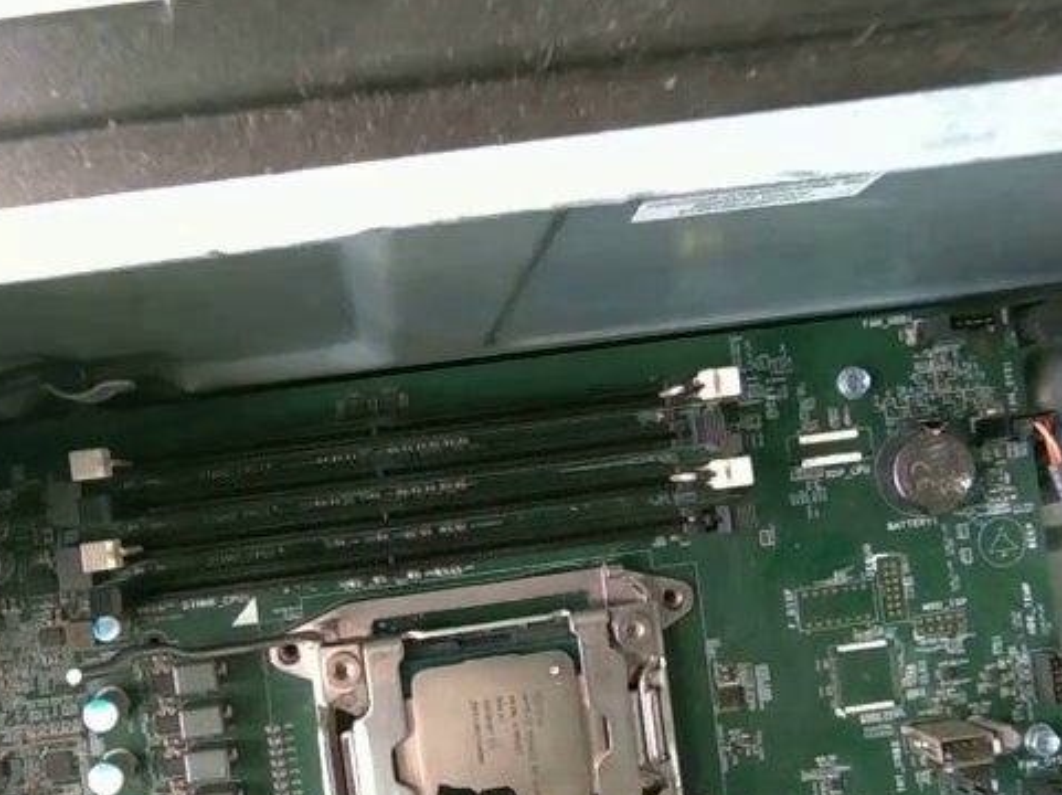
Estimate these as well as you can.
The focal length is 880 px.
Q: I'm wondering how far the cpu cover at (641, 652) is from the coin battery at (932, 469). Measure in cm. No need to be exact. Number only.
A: 8
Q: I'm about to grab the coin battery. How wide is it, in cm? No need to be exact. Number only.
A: 2
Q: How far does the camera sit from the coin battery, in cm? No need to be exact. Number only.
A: 21
